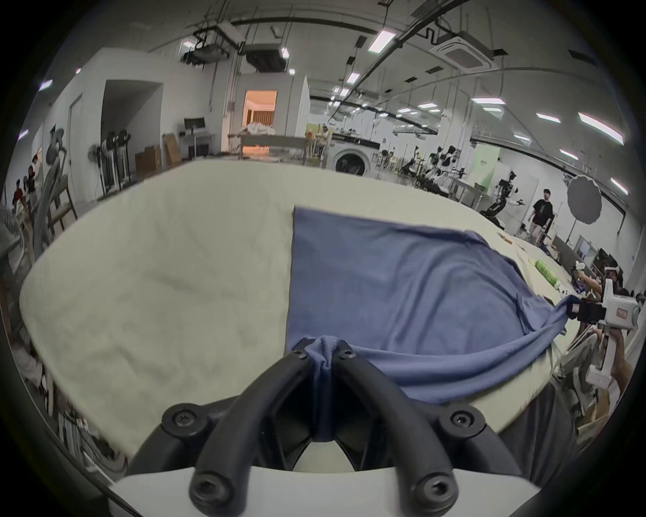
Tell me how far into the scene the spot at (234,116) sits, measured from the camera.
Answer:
491.7 cm
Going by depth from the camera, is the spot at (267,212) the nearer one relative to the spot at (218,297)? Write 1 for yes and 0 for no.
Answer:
0
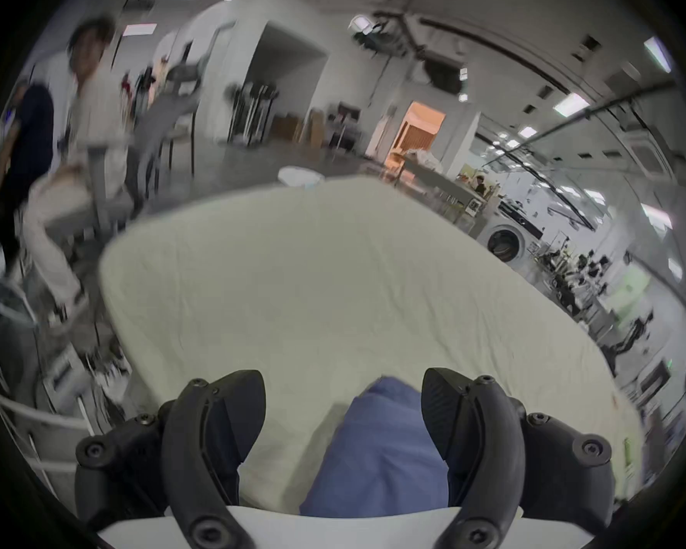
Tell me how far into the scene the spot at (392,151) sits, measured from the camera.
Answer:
621.7 cm
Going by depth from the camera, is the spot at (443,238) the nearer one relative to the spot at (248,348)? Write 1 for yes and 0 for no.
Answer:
0
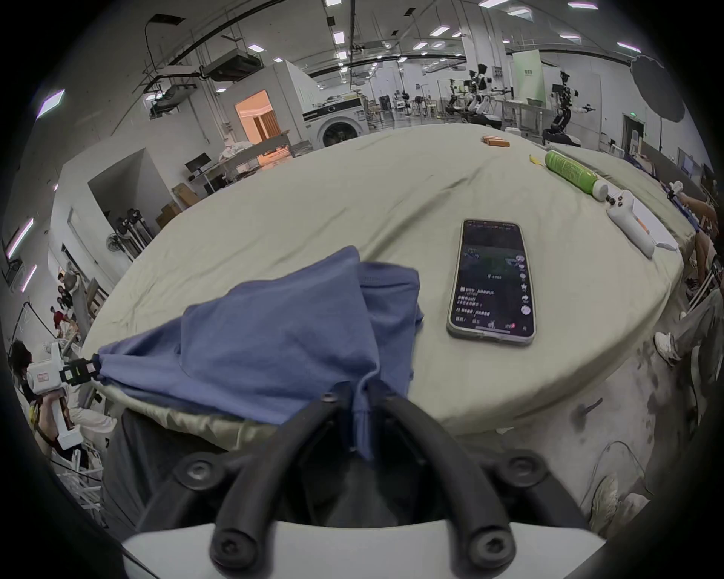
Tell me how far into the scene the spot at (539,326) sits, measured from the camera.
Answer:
13.2 cm
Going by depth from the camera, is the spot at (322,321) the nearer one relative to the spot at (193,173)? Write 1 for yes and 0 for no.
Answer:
1
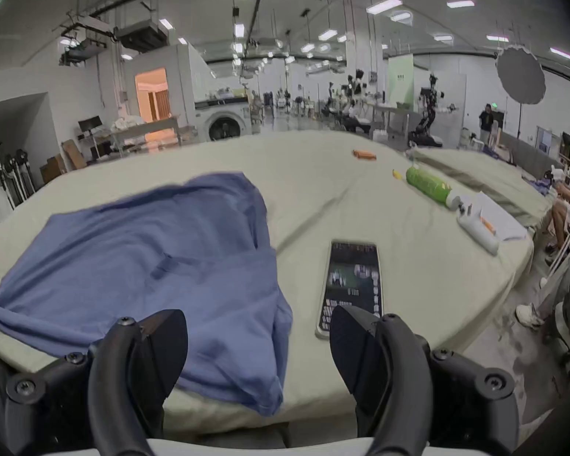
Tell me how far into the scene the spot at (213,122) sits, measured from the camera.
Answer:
195.0 cm
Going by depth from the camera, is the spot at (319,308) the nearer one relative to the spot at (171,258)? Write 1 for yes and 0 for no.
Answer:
1
